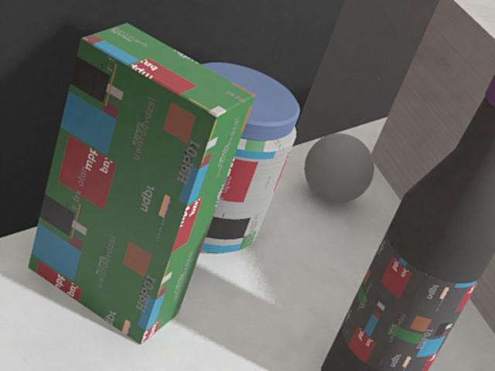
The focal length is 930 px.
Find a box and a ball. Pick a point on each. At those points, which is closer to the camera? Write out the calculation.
Box: pixel (135, 178), depth ≈ 52.1 cm
Ball: pixel (339, 168), depth ≈ 73.7 cm
Depths: 52.1 < 73.7
Closer: box
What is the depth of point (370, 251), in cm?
73.1
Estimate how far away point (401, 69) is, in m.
2.065
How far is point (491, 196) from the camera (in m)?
0.497
